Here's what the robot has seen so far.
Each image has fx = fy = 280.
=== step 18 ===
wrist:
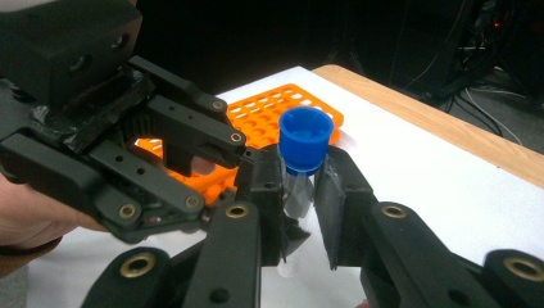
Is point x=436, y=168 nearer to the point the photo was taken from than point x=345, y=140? yes
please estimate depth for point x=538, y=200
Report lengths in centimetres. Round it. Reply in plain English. Depth: 30 centimetres.
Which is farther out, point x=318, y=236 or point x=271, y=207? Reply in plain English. The more distant is point x=318, y=236.
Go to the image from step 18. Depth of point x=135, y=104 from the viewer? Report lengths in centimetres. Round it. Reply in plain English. Approximately 13 centimetres.
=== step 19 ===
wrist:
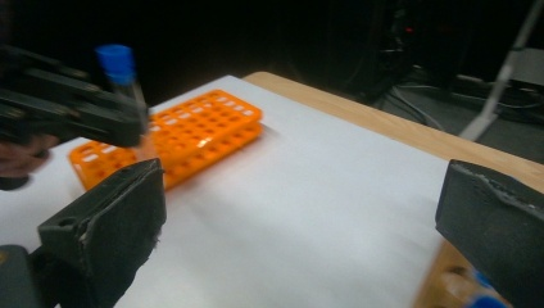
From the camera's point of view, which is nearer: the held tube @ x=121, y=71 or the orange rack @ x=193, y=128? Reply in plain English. Looks like the held tube.
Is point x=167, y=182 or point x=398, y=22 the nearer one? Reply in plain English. Point x=167, y=182, by the look of it.
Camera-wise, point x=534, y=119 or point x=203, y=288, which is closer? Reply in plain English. Pretty sure it's point x=203, y=288.
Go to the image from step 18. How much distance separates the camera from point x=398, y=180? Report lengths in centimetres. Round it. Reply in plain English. Point x=398, y=180 sits about 34 centimetres away.
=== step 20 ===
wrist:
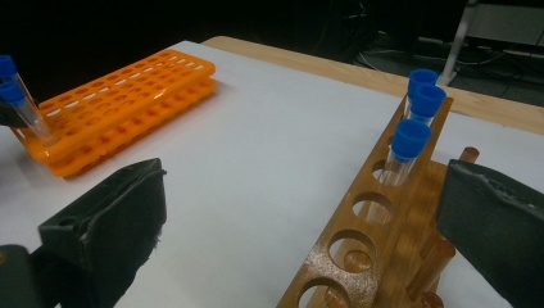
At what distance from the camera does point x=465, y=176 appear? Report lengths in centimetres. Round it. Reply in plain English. Depth: 7 centimetres.
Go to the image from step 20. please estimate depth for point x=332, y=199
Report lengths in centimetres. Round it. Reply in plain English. Close to 27 centimetres.
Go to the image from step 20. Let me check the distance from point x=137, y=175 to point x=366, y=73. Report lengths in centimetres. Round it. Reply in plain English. Around 47 centimetres.
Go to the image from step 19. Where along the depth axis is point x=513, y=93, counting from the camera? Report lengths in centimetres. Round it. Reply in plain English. It's about 166 centimetres away.
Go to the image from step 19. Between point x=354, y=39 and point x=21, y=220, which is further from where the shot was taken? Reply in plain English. Point x=354, y=39 is more distant.
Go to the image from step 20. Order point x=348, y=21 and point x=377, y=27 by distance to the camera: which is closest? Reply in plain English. Point x=348, y=21 is closest.
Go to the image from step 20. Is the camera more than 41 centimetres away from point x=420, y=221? no
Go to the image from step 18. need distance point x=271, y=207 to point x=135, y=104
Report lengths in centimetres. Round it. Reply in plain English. Just about 9 centimetres.
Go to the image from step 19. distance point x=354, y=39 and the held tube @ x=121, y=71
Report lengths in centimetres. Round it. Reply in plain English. Around 148 centimetres.
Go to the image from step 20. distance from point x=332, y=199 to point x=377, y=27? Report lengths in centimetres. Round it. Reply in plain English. It comes to 205 centimetres.
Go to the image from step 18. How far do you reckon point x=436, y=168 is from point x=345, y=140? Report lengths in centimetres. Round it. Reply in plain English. About 12 centimetres, straight-line.
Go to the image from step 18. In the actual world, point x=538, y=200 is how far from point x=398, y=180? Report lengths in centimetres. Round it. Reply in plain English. About 14 centimetres apart.
